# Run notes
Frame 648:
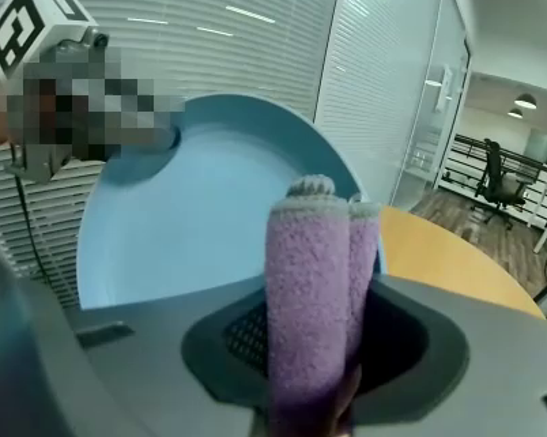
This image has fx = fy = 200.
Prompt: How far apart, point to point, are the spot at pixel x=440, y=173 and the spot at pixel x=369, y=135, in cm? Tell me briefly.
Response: They're about 260.8 cm apart.

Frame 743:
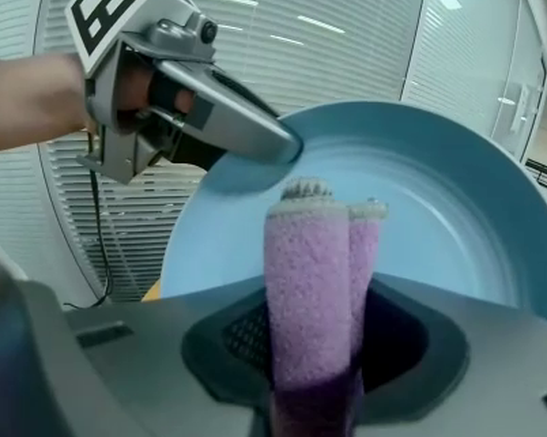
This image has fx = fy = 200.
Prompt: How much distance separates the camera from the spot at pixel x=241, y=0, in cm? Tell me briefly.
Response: The spot at pixel x=241, y=0 sits about 32.1 cm away.

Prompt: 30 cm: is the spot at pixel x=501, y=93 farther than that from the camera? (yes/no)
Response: Yes.

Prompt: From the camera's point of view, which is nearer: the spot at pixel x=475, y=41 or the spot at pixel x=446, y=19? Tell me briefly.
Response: The spot at pixel x=446, y=19 is in front.

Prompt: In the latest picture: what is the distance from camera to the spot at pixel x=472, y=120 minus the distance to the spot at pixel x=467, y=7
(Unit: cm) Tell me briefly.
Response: The gap is 37.8 cm.

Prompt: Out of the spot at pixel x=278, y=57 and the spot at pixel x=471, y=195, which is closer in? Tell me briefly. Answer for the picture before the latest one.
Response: the spot at pixel x=278, y=57

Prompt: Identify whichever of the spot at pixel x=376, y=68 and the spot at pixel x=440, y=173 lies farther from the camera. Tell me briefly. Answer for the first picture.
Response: The spot at pixel x=440, y=173 is further away.

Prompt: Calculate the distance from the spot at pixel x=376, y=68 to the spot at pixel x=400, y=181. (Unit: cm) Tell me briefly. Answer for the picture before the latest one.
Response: Around 110.7 cm.

